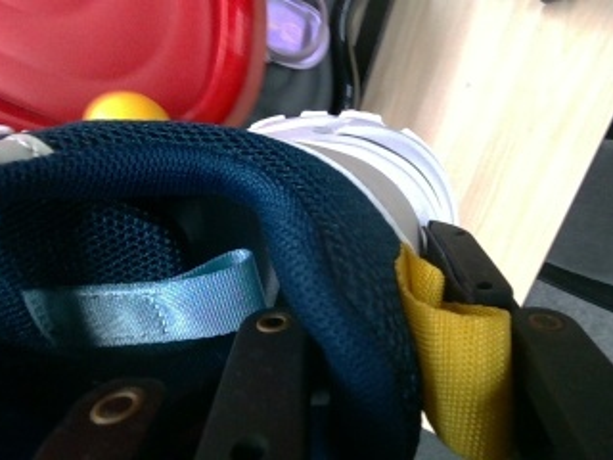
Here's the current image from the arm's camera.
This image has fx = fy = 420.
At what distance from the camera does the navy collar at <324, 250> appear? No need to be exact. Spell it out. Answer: seventy-six millimetres
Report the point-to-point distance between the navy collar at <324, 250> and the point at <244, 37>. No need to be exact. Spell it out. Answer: one hundred thirty-four millimetres
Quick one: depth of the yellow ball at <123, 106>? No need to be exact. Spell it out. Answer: one hundred sixty-four millimetres
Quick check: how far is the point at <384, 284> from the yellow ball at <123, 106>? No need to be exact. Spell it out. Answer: one hundred thirty-four millimetres
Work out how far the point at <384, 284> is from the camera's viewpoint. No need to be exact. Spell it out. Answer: seventy-six millimetres
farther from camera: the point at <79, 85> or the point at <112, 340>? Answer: the point at <79, 85>
